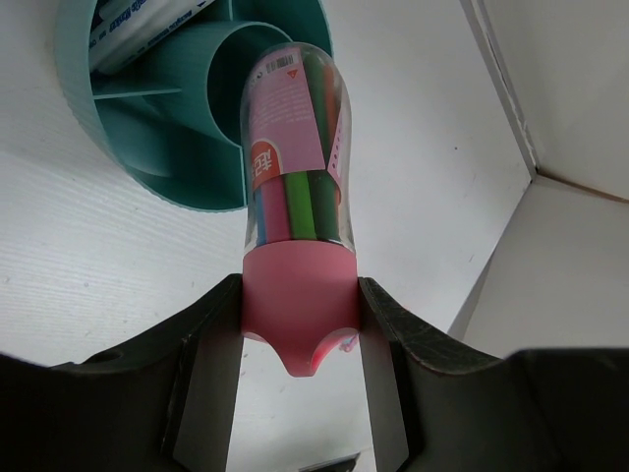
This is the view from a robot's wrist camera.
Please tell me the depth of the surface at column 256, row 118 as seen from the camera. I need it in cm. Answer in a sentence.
The z-distance from the camera to the surface at column 256, row 118 is 15.2 centimeters.
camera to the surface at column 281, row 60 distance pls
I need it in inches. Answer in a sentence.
From where the picture was taken, the surface at column 281, row 60 is about 6.1 inches away.
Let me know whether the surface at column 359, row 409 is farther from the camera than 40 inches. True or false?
False
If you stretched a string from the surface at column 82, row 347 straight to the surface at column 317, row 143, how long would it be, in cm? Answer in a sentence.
The segment joining the surface at column 82, row 347 and the surface at column 317, row 143 has a length of 28.3 centimeters.
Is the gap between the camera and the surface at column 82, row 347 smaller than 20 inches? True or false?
True
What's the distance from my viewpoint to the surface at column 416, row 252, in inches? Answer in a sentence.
The surface at column 416, row 252 is at a depth of 24.6 inches.
